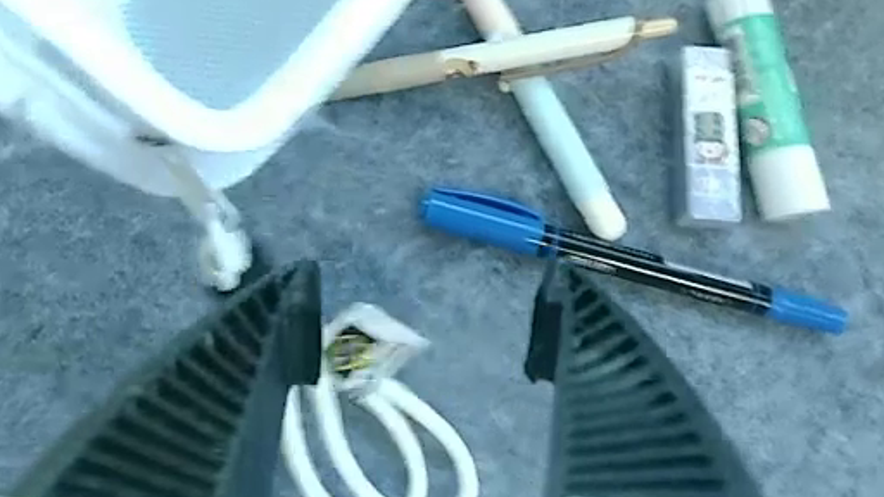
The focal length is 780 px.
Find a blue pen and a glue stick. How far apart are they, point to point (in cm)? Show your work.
Blue pen: at (624, 261), depth ≈ 24.9 cm
Glue stick: at (760, 97), depth ≈ 25.8 cm
Gap in the image plane ≈ 7.1 cm
Depth gap = 25.8 − 24.9 = 0.9 cm
Distance = √(gap in the image plane² + depth gap²) = √(7.1² + 0.9²) = 7.2 cm
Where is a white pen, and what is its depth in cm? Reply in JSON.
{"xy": [544, 123], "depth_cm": 26.5}
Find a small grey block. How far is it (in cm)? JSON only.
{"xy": [707, 137], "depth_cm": 25.5}
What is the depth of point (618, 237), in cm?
26.1
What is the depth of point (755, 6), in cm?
26.6
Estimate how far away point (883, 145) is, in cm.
27.0
